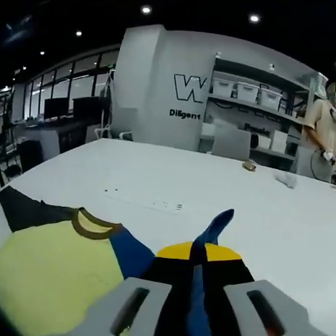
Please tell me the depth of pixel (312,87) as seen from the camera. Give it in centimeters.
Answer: It's roughly 119 centimeters from the lens.
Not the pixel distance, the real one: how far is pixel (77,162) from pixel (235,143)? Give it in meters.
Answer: It's about 1.59 meters.
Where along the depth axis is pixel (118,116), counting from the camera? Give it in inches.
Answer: The depth is 87 inches.
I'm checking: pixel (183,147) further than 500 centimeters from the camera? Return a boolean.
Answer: false
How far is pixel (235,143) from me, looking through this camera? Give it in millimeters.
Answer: Around 1634 millimeters.
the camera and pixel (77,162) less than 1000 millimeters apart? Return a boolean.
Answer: true
